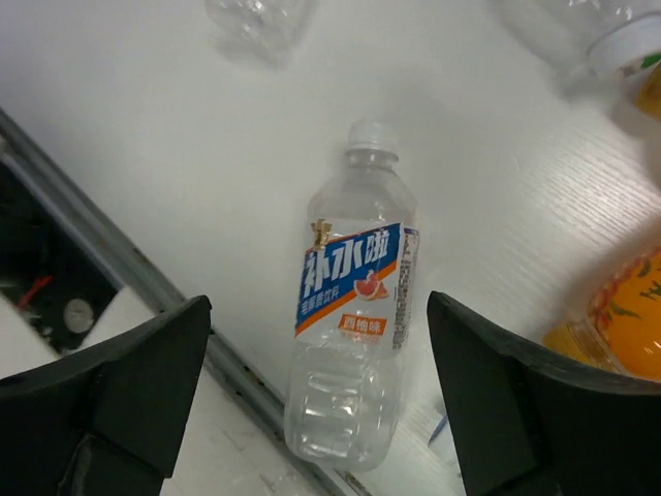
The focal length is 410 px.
larger camera distance pixel <401, 248> or pixel <351, 28>: pixel <351, 28>
range to pixel <484, 260> (metres): 0.257
depth at pixel <380, 105> (metres): 0.279
pixel <534, 335> z-depth (metres): 0.248
pixel <521, 348> distance to camera (metres): 0.093
estimated depth of pixel <489, 64> (metres): 0.259
